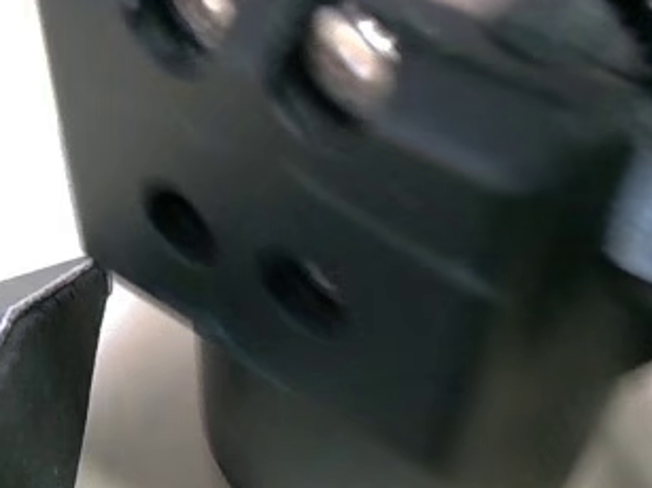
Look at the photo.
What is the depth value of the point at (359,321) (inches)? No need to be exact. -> 2
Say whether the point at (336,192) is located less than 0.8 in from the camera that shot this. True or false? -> false
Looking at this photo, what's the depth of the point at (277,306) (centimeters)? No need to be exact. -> 5
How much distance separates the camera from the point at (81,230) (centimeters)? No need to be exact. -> 6
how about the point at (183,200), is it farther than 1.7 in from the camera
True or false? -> true
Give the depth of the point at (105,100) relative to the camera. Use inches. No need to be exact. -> 2
